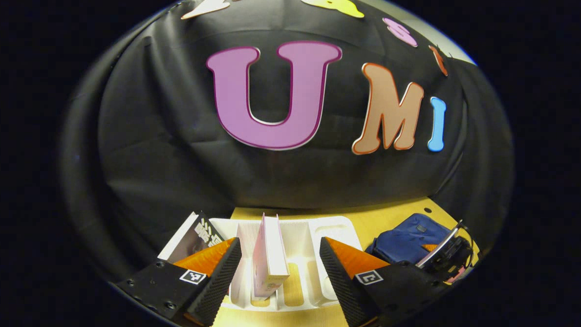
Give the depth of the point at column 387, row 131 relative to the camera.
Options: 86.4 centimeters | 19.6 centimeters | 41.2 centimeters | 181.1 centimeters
41.2 centimeters

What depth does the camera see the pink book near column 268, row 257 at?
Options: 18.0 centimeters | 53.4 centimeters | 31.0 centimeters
18.0 centimeters

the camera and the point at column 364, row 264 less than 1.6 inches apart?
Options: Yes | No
No

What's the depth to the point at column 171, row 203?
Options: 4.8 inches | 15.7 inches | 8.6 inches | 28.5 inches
15.7 inches

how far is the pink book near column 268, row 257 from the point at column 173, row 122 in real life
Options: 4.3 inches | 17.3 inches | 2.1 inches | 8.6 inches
17.3 inches

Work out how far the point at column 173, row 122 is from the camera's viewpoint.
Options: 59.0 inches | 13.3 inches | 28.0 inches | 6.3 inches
13.3 inches

